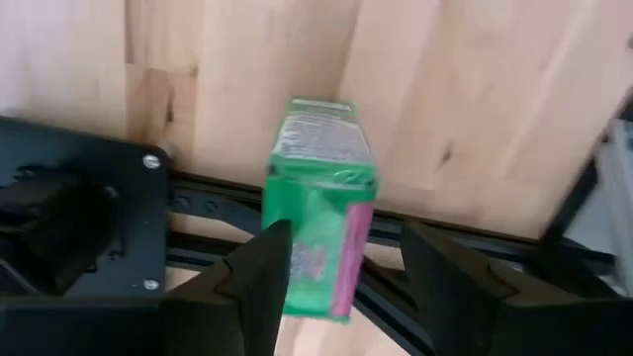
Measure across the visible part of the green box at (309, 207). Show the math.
Real span ≈ 4.0 cm
Endpoints: (262, 199), (371, 219)
Span in the image = √((371 - 262)² + (219 - 199)²) = 111 px
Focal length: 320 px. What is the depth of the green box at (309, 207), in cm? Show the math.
Depth = focal length × real span / span in the image = 320 × 4.0 / 111 = 11.5 cm
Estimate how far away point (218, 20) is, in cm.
19.3
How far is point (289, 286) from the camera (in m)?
0.124
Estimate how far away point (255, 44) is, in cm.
19.9
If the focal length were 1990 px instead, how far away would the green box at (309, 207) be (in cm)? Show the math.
Depth = focal length × real span / span in the image = 1990 × 4.0 / 111 = 71.7 cm
